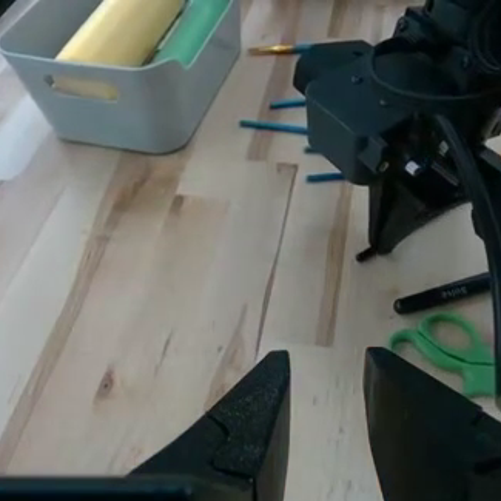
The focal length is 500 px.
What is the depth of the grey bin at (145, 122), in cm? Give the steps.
True size ≈ 16.6 cm
Edge pixels: (19, 77), (225, 77)
Size in pixels = 225 − 19 = 206 px
Depth = focal length × true size ÷ size in pixels = 500 × 16.6 ÷ 206 = 40.3 cm
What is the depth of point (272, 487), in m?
0.072
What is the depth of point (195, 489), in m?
0.035
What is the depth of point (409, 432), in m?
0.078
